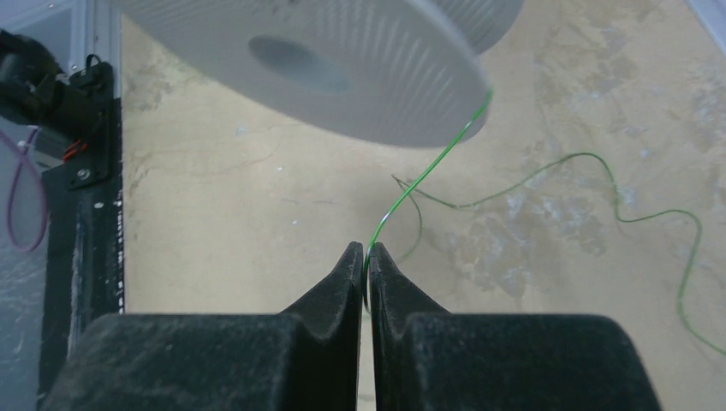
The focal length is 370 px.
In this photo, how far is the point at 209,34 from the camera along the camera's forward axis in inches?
7.01

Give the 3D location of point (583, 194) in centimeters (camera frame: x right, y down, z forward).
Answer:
(20.7, -1.6, 35.8)

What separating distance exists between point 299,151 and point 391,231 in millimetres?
152

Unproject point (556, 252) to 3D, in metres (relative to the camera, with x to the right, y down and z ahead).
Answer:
(0.176, 0.038, 0.349)

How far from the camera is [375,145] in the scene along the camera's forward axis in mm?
424

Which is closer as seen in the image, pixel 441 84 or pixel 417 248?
pixel 441 84

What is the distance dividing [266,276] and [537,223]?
287 millimetres

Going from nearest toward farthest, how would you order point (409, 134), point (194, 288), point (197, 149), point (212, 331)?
point (212, 331) < point (409, 134) < point (194, 288) < point (197, 149)

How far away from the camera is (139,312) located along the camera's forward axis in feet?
1.431

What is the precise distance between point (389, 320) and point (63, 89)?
58.4 cm

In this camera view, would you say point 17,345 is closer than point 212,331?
No

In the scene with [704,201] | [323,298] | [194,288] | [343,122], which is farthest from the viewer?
[194,288]

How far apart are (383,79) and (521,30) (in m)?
0.343

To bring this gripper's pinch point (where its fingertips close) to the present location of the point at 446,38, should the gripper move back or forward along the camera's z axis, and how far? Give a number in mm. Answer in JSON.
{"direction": "back", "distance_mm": 20}

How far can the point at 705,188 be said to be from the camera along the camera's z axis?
335 mm

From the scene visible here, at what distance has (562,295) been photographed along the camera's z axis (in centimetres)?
33.8

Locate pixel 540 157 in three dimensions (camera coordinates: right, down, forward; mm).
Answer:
(174, -55, 377)

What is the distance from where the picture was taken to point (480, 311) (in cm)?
35.0

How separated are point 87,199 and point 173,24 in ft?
1.417

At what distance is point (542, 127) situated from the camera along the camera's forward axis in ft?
1.266

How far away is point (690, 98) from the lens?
360 mm

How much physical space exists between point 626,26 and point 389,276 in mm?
453

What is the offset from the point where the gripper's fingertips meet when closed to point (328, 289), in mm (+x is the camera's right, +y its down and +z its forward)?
(-9, 5, -55)

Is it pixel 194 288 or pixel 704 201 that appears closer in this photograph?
pixel 704 201

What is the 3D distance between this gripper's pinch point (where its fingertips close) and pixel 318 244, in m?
0.264

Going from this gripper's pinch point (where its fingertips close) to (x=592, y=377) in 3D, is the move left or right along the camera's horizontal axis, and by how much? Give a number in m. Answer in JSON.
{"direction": "right", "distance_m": 0.020}

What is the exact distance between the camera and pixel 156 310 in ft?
1.414
